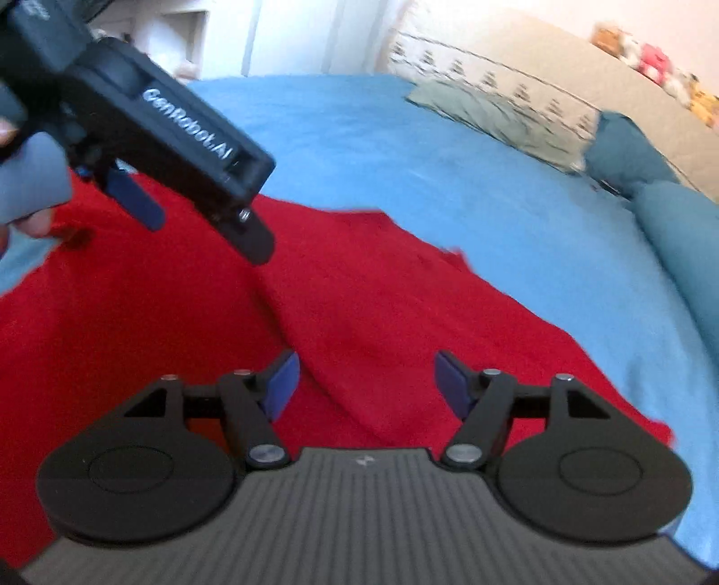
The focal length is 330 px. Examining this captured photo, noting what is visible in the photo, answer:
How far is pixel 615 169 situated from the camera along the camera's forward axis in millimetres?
1039

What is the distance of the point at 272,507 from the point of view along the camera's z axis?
4.5 centimetres

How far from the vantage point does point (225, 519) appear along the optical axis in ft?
0.135

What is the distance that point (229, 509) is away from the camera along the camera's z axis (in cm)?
4.4

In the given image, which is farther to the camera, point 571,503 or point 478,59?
point 478,59

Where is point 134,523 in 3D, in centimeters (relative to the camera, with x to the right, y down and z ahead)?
(-3.7, 3.7, 3.4)

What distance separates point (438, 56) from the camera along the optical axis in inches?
51.32

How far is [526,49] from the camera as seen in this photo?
1.103 m

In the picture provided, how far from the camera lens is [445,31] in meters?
1.255

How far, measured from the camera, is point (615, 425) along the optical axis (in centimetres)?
5.8

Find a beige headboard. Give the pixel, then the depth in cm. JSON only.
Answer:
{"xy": [584, 59], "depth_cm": 98.5}

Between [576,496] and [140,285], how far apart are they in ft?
0.887

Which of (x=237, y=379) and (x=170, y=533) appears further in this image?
(x=237, y=379)

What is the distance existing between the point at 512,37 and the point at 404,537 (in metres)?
1.785

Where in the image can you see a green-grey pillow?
(494,112)

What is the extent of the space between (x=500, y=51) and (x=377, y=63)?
59.2cm

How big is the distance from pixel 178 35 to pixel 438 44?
3.897 feet

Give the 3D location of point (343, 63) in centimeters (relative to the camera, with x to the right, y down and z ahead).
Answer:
(-9.1, -94.3, 113.5)
